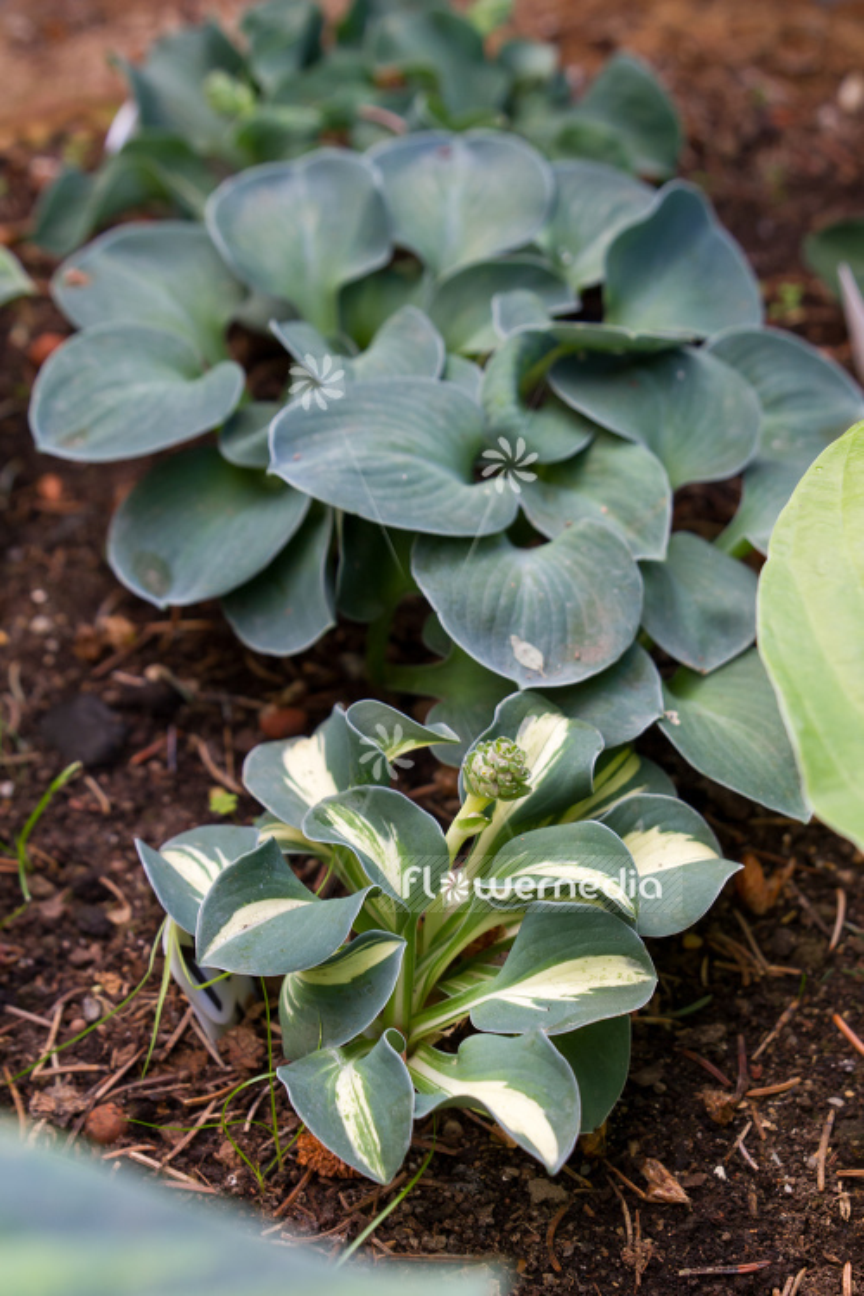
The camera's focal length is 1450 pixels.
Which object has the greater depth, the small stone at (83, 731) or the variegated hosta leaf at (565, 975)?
The small stone
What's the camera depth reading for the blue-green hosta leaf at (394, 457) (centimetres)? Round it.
Around 40 centimeters
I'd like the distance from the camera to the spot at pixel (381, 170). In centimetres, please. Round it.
Around 50 centimeters
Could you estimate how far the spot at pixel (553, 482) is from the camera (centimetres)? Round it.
Around 44 centimeters
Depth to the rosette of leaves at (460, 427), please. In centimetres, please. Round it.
Around 42 centimeters
